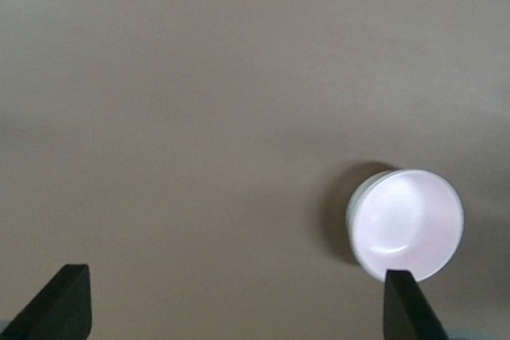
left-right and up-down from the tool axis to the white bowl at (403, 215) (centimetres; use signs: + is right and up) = 15.7, -8.9
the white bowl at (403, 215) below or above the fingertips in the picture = above
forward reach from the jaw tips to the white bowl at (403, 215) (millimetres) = 377
